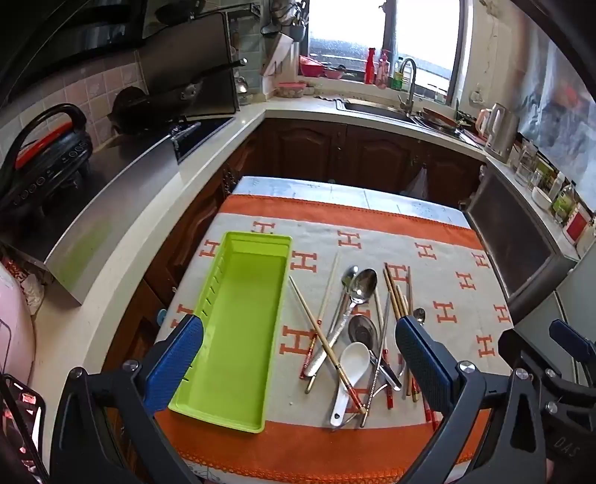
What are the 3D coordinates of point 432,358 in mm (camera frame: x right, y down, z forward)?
(51, 40, 68)

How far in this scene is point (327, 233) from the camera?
1.514 ft

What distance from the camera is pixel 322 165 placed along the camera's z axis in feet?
3.247

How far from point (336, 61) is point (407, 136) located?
0.776 m

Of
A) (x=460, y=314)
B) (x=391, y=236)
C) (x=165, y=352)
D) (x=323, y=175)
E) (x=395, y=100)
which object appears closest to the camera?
(x=165, y=352)

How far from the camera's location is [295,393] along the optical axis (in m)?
0.258

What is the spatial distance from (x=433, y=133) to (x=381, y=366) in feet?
3.267

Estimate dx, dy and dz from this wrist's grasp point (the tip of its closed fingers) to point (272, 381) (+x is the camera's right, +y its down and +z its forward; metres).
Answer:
(-0.033, 0.137, 0.138)

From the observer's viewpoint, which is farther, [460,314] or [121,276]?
[460,314]

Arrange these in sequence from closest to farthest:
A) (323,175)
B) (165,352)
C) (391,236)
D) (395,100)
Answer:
1. (165,352)
2. (391,236)
3. (323,175)
4. (395,100)

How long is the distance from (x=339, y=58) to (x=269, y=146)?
84.6cm

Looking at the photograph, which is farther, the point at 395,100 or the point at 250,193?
the point at 395,100

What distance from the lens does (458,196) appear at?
96.1cm

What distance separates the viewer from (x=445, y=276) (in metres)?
0.396

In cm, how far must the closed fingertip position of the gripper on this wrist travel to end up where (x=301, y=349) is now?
19.9

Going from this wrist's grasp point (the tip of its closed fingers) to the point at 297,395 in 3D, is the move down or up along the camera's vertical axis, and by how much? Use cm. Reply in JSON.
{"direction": "down", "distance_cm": 15.2}

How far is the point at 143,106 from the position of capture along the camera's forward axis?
0.418m

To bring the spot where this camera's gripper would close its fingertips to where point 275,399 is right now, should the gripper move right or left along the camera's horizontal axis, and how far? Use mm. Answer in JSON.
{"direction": "left", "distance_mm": 27}

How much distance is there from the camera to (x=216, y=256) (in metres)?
0.348

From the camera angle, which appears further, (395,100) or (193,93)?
(395,100)

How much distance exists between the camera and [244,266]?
393 millimetres

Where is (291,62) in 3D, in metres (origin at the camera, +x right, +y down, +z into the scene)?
(-0.031, -1.082, 0.980)

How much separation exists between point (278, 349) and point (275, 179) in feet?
1.501

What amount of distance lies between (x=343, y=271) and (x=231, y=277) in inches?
7.58

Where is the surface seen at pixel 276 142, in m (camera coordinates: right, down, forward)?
(-0.090, -0.488, 0.938)

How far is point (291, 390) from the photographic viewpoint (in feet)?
0.856

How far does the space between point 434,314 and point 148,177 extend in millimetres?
568
